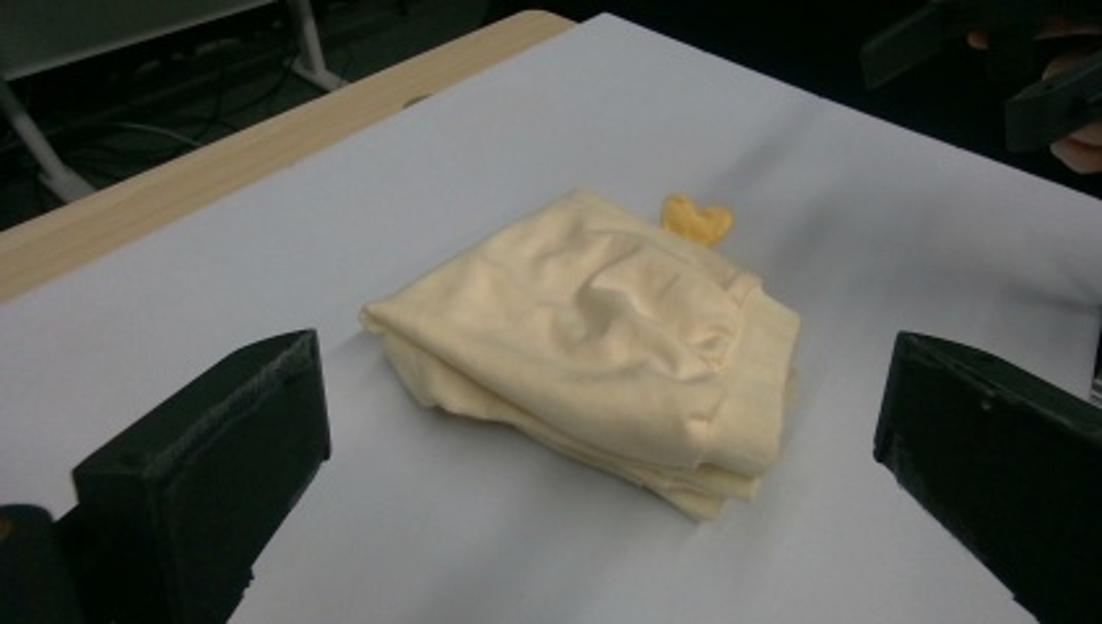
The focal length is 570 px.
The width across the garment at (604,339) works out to 18.6 cm.
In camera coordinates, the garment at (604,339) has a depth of 25.7 cm.
